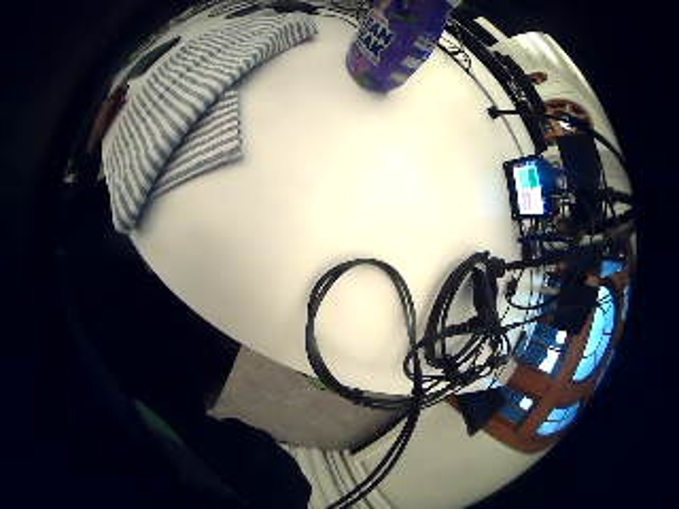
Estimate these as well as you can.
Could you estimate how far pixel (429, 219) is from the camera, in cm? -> It's about 17.0 cm away.
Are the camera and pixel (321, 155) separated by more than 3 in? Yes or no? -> Yes
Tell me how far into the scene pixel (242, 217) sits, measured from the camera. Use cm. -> Around 13.0 cm.
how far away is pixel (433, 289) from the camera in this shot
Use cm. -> Pixel (433, 289) sits about 17.7 cm away.
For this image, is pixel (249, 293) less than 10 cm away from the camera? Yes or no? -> No
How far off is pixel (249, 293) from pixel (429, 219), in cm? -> Just about 20.5 cm.
